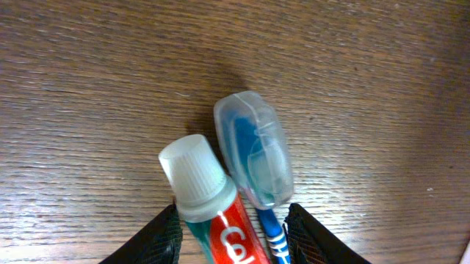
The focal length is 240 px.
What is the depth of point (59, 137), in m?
0.08
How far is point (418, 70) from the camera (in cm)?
9.7
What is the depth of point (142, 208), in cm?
9.5
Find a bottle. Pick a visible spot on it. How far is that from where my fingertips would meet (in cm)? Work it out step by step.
Where the fingertips would meet: pixel (233, 216), depth: about 9.5 cm
Bottle: pixel (209, 204), depth: about 8.1 cm
Forward = object depth - fingertip depth = 8.1 - 9.5 = -1.4 cm
Right of the fingertips: about -0.8 cm
Down from the fingertips: about -0.9 cm
Total distance = sqrt(forward^2 + right^2 + down^2) = sqrt((-1.4)^2 + (-0.8)^2 + (-0.9)^2) = 1.8 cm
